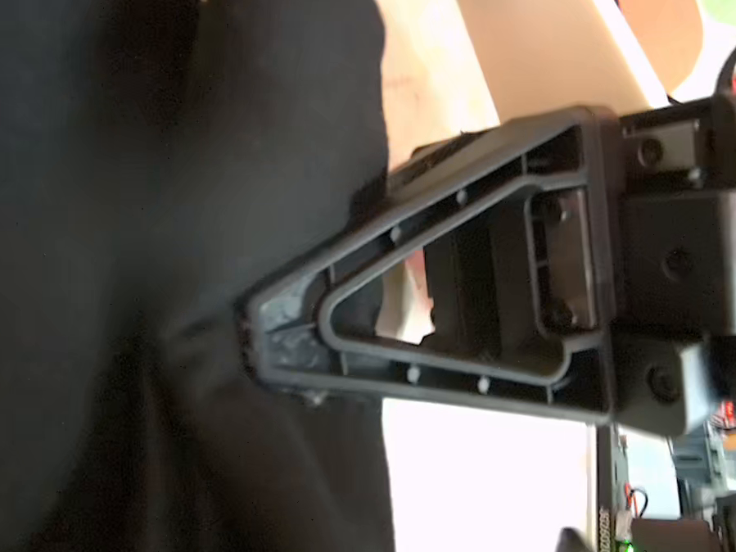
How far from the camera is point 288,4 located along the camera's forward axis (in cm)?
9.3

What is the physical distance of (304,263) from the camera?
0.09 metres

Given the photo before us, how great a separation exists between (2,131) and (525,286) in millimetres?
85

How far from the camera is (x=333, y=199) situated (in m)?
0.10

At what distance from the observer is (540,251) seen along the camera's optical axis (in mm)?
107

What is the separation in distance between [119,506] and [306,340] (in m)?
0.03

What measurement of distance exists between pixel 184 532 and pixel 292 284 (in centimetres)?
3.6

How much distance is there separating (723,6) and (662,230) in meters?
0.41

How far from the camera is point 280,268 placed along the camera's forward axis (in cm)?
9.1

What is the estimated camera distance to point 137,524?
8.3 centimetres

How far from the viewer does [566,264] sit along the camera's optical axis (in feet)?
0.34

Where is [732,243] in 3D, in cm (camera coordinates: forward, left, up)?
(9.1, -6.5, 0.5)

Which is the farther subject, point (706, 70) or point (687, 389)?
point (706, 70)

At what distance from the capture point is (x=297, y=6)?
0.309ft

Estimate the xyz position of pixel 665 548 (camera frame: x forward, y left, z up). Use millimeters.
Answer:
(349, -195, -165)

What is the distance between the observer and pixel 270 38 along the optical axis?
0.298ft

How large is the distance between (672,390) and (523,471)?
6.37 inches

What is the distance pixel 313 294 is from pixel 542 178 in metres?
0.05

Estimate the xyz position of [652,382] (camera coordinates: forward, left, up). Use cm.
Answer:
(10.6, -5.7, -2.0)
